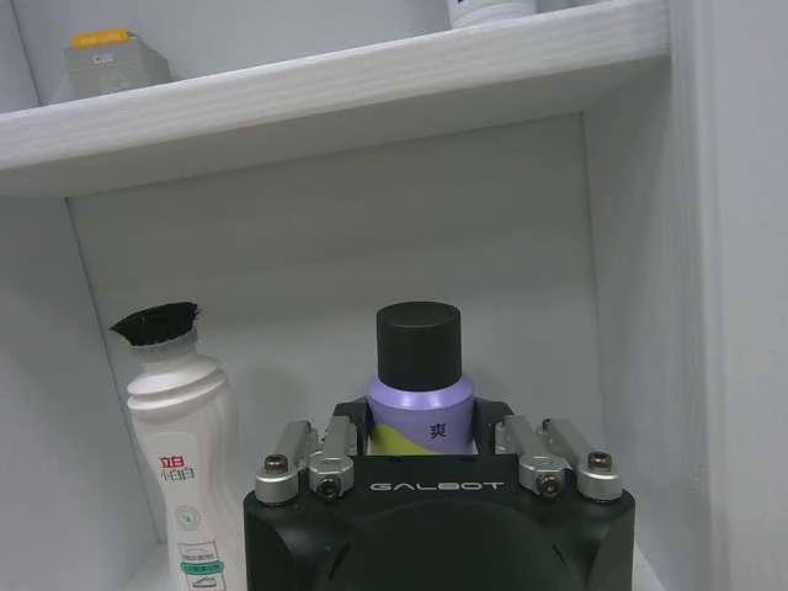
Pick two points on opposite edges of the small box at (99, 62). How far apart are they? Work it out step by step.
Actual span ≈ 3.7 cm
Endpoints: (67, 68), (156, 52)
Span in the image = sqrt((156 - 67)^2 + (68 - 52)^2) = 90 px
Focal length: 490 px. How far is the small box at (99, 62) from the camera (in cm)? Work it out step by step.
Distance from the camera = focal length * actual span / span in the image = 490 * 3.7 / 90 = 20.1 cm
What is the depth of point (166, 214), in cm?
25.1
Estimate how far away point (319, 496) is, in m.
0.133
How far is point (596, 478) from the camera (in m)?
0.132
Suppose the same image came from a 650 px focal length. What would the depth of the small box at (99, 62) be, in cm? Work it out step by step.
Distance from the camera = focal length * actual span / span in the image = 650 * 3.7 / 90 = 26.7 cm
